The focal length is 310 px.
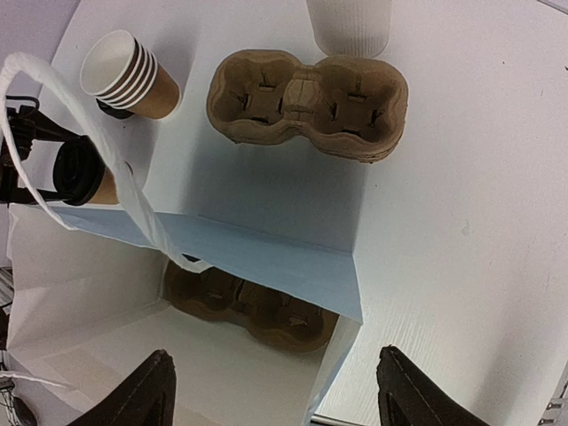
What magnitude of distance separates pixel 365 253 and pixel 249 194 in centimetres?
16.1

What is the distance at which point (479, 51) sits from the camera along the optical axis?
0.323 meters

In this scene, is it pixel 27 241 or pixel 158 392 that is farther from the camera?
pixel 27 241

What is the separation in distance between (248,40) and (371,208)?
0.299 m

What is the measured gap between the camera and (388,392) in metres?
0.082

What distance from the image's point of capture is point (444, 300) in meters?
0.324

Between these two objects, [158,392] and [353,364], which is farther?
[353,364]

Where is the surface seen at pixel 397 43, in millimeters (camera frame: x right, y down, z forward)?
(164, -234, 353)

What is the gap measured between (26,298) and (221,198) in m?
0.272

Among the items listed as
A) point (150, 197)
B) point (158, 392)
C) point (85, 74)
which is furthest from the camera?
point (150, 197)

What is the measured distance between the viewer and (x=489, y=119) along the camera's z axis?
1.047 ft

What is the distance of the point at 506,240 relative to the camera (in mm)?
308

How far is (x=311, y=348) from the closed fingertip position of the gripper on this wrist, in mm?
208

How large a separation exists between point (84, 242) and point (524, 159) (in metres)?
0.494

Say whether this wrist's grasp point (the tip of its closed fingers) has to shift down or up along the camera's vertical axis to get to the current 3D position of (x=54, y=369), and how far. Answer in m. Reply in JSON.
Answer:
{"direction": "down", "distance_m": 0.056}

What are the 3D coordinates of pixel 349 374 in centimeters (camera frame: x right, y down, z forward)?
(9.1, 20.5, 34.5)

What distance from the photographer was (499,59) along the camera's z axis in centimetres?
31.5

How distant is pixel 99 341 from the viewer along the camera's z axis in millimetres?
220

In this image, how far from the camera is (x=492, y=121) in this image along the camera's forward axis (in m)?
0.318

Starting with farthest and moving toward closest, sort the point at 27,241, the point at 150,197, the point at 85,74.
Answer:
the point at 150,197 > the point at 85,74 > the point at 27,241

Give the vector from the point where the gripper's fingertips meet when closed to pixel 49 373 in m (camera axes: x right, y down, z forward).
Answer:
(-0.154, 0.056, 0.053)

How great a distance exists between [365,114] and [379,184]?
0.281ft

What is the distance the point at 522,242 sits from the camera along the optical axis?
0.989ft

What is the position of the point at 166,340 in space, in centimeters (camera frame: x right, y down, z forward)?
(-10.8, 12.3, 26.5)

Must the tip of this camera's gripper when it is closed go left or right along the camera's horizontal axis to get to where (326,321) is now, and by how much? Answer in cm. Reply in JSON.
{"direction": "right", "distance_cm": 4.9}

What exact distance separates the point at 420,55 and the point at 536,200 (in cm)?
24.8

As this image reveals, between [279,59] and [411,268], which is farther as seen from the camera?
[411,268]
